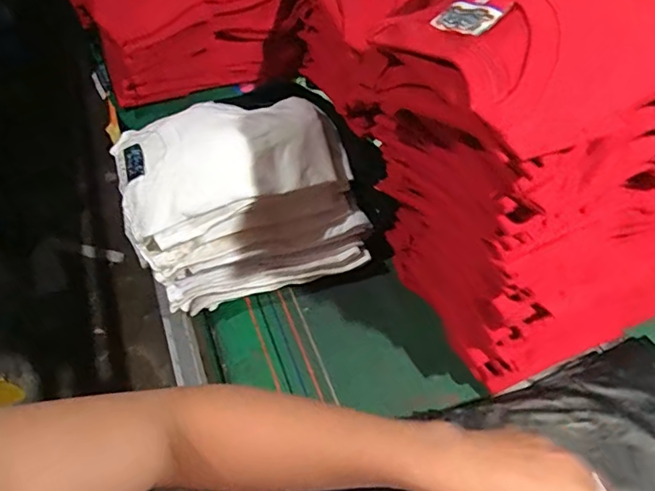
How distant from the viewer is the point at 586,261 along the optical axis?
54.9 centimetres

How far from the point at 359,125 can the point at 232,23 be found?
0.21 metres

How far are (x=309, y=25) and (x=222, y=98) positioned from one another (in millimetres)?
155

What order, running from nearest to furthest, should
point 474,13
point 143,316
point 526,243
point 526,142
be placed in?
point 526,142 < point 474,13 < point 526,243 < point 143,316

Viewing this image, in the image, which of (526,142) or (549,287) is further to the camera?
(549,287)

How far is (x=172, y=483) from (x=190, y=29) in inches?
19.99

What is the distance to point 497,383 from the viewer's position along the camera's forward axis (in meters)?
0.63

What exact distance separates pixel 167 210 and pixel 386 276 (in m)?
0.32

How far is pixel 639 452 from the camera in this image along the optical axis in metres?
0.59

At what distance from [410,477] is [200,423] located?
15.5 centimetres

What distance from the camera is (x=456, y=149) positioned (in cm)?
47.6

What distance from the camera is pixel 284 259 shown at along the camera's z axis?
708mm

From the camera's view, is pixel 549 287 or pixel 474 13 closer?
pixel 474 13

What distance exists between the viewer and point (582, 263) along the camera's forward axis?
548 mm

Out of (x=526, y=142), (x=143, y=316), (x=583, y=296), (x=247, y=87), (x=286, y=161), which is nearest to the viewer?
(x=526, y=142)

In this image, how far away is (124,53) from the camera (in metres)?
0.61

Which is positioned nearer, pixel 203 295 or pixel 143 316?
pixel 203 295

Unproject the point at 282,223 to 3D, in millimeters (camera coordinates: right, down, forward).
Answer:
(-58, -29, 679)

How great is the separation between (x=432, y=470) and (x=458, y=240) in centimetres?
26.9

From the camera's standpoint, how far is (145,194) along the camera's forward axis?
629 mm

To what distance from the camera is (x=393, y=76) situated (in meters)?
0.46

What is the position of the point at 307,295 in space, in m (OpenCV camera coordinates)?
(-0.029, 0.070, 0.744)

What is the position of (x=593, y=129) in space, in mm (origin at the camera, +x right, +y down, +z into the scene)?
(187, -82, 393)
